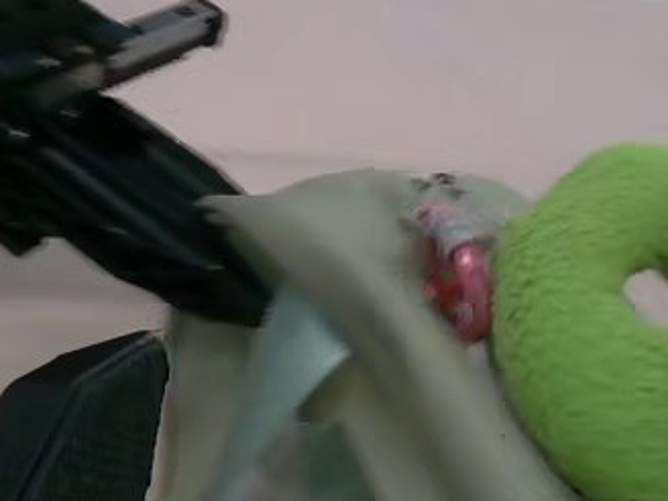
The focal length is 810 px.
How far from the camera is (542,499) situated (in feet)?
0.327

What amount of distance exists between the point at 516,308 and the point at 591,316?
0.035 ft

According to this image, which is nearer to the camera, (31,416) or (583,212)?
(31,416)

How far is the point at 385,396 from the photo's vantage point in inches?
4.72

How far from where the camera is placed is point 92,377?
81 mm

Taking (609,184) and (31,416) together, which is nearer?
(31,416)

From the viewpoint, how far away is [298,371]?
0.132 metres

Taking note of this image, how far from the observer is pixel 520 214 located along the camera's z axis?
4.96 inches

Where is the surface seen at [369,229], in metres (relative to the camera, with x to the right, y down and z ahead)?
(0.006, -0.004, 0.135)

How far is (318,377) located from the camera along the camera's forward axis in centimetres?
13.0

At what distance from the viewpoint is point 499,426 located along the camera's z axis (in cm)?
10.7

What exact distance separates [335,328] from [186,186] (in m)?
0.062

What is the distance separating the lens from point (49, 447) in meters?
0.070

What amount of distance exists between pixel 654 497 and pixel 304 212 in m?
0.073

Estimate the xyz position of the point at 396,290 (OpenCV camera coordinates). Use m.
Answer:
(0.010, 0.006, 0.121)

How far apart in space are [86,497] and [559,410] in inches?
2.37

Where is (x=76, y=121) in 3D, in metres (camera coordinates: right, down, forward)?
(-0.055, -0.028, 0.177)

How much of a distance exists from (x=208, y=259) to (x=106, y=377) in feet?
0.265

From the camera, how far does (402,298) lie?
12.0 cm

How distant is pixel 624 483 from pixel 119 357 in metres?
0.062
